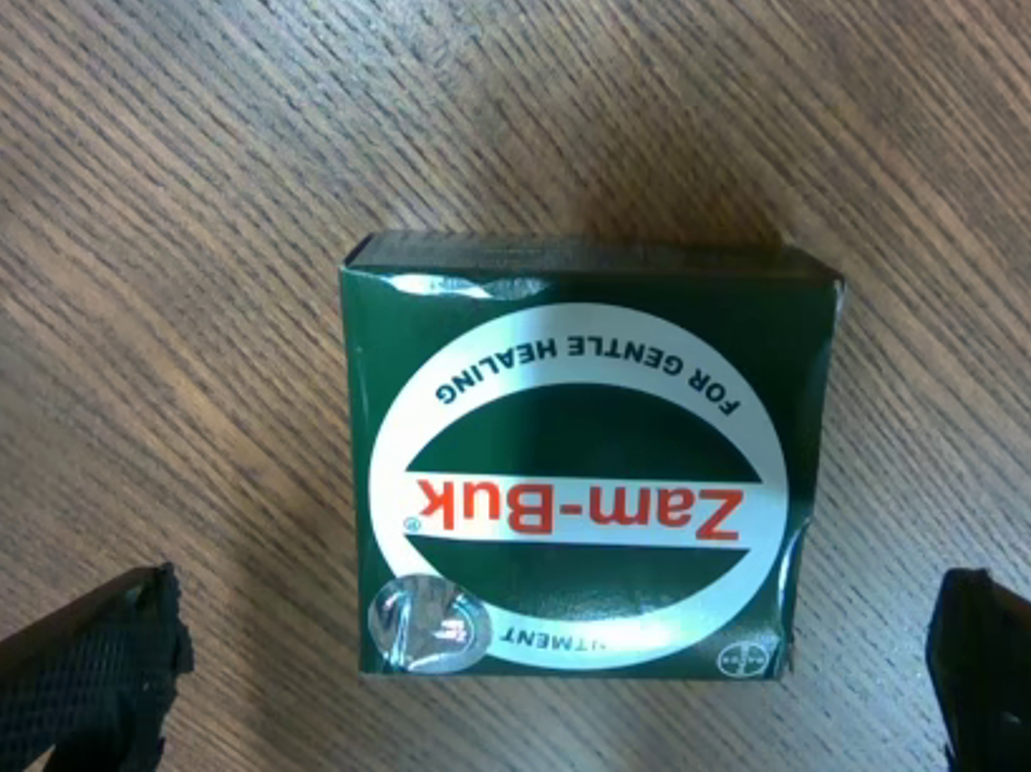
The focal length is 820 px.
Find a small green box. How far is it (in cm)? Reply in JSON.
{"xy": [591, 377], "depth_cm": 10.7}
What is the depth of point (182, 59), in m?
0.119
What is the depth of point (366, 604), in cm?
11.8
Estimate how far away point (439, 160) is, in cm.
12.4
